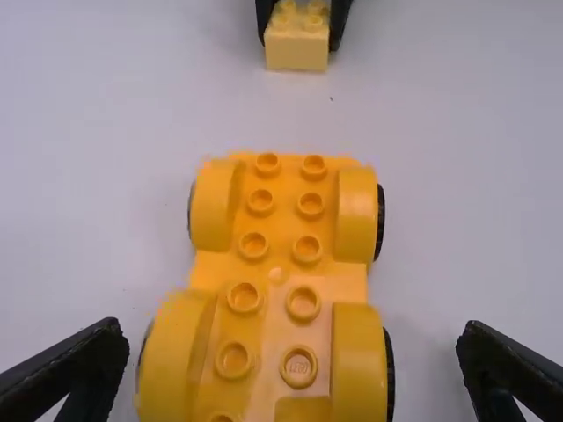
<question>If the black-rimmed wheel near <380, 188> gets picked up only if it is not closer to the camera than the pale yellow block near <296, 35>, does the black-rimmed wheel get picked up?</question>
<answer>No</answer>
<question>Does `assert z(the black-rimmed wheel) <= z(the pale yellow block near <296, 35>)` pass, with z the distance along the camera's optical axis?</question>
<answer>Yes</answer>
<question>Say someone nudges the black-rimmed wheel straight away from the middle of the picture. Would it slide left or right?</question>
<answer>Right</answer>
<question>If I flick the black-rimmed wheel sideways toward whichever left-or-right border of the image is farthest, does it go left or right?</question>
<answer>Left</answer>
